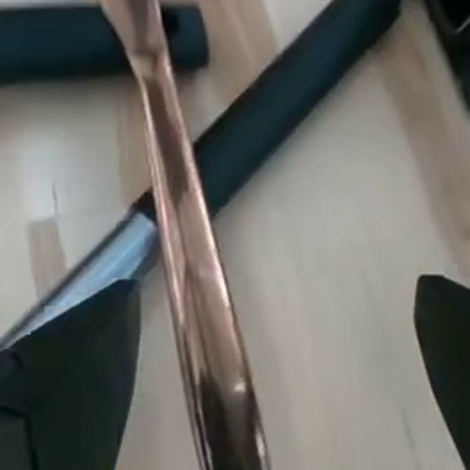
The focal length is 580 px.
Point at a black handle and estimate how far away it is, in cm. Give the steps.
Pixel: (291, 86)
Edges: (269, 66), (313, 108)
Span in the image = √((313 - 269)² + (108 - 66)²) = 61 px
Actual span ≈ 1.8 cm
Distance from the camera = focal length · actual span / span in the image = 580 · 1.8 / 61 = 17.1 cm
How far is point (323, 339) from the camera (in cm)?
16.3
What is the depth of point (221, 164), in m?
0.160
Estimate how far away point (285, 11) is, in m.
0.197
